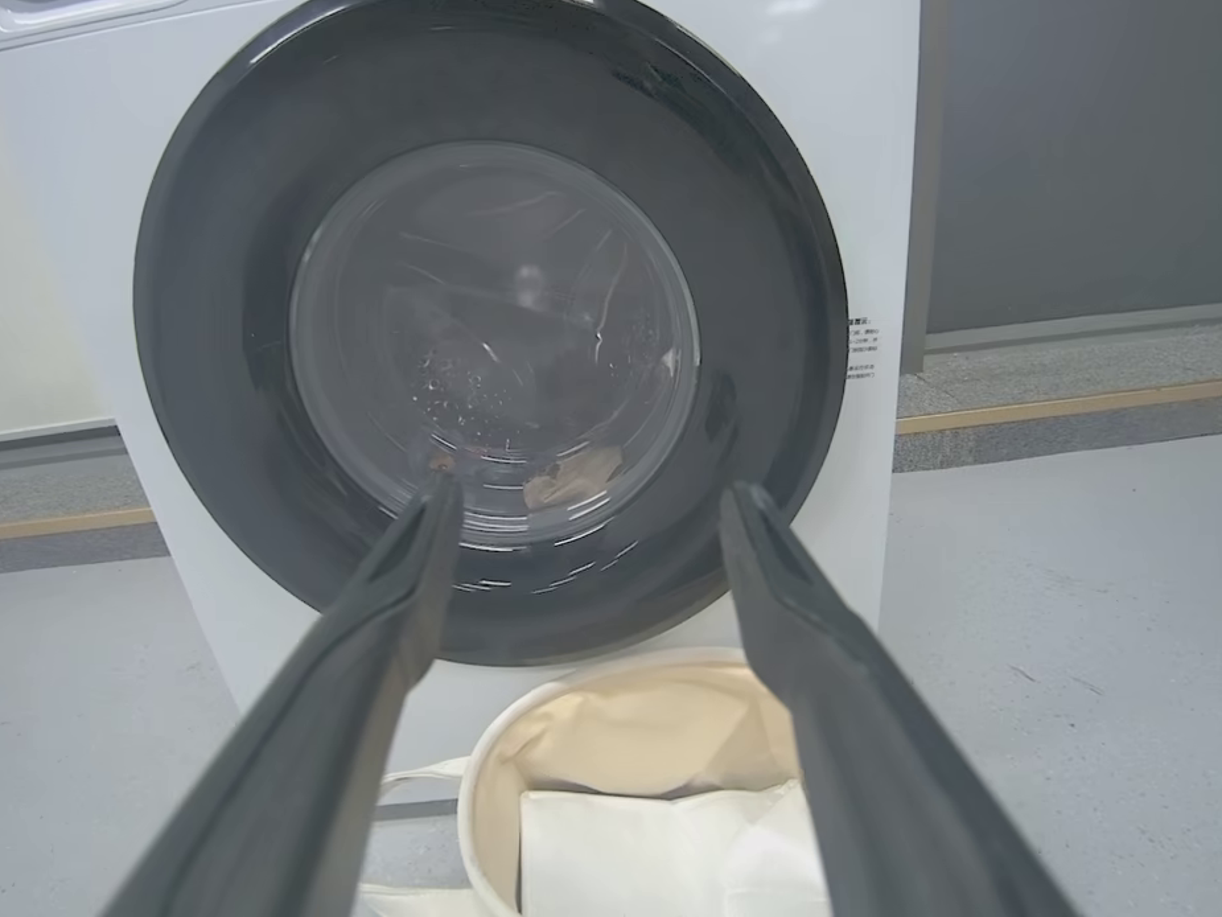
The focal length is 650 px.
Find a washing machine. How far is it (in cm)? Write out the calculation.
Pixel: (472, 212)
Edges: (94, 366), (896, 366)
Size in pixels = 896 − 94 = 802 px
True size ≈ 61.2 cm
Depth = focal length × true size / size in pixels = 650 × 61.2 / 802 = 49.6 cm
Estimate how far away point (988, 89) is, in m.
1.32
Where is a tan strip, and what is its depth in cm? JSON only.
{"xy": [114, 518], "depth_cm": 128.8}
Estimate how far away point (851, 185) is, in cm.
44.7
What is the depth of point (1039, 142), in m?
1.36
